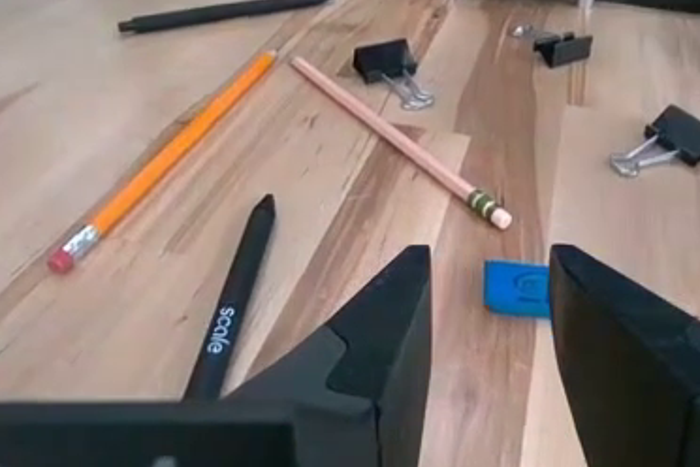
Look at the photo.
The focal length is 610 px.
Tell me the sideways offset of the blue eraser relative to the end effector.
right by 1.6 cm
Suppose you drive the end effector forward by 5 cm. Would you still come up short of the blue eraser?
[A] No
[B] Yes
B
